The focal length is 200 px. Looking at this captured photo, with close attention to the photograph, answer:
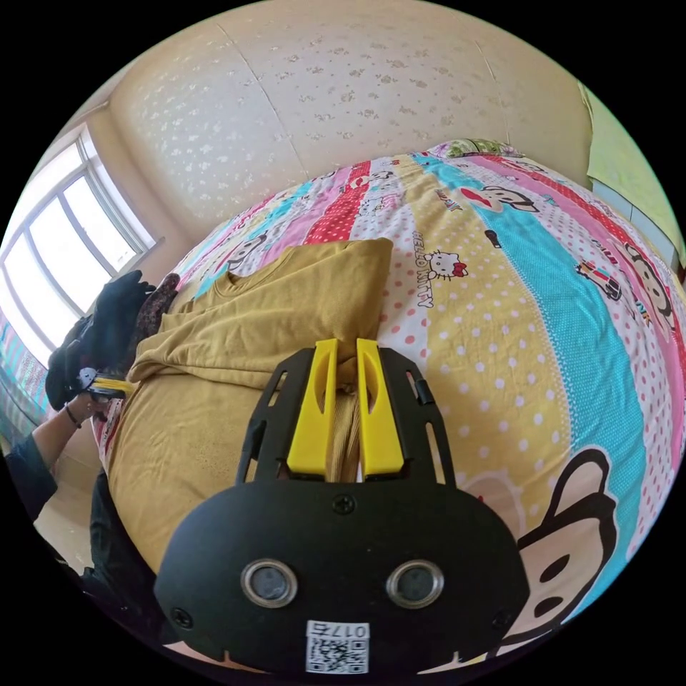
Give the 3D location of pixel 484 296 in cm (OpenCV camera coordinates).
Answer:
(14.4, -5.4, 17.1)

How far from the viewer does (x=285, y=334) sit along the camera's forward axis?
0.675 ft

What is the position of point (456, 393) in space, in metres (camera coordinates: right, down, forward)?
(0.083, 0.032, 0.130)

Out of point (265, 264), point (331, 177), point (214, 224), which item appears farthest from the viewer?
point (214, 224)

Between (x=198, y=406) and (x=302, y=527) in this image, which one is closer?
(x=302, y=527)

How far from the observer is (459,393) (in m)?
0.13

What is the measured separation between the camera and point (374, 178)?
0.60 metres

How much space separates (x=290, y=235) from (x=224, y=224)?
1370 mm

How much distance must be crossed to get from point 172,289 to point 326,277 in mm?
678

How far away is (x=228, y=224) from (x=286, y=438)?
1727 millimetres

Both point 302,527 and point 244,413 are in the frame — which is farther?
point 244,413

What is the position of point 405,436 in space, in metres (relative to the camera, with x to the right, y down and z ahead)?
(0.023, 0.032, 0.067)

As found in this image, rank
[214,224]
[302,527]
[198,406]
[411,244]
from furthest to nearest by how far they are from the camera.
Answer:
[214,224] > [411,244] > [198,406] > [302,527]

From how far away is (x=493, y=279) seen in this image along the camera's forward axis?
17.9 centimetres

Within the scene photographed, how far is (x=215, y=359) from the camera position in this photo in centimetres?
22.6

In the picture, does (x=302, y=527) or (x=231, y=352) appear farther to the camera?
(x=231, y=352)

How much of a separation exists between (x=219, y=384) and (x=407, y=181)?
0.72m

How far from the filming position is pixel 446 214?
0.27m

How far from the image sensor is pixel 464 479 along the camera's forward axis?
95 millimetres

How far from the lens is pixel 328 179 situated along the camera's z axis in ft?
2.96

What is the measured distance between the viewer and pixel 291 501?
0.04 m

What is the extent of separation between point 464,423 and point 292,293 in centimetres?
21.5
